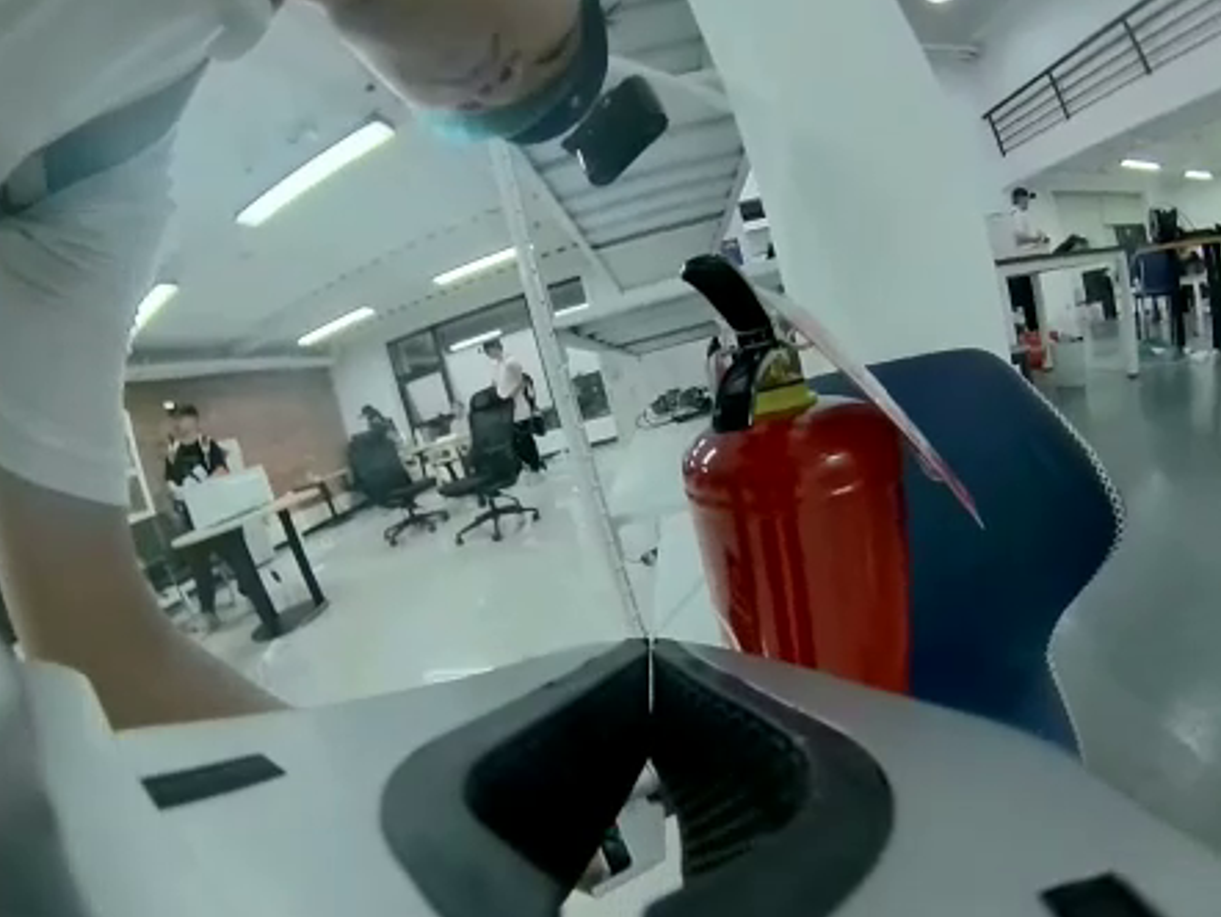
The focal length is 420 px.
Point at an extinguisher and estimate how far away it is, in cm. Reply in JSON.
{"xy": [791, 476], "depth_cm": 18.7}
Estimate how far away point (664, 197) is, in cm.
128.6
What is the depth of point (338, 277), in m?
3.756
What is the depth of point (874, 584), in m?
0.193
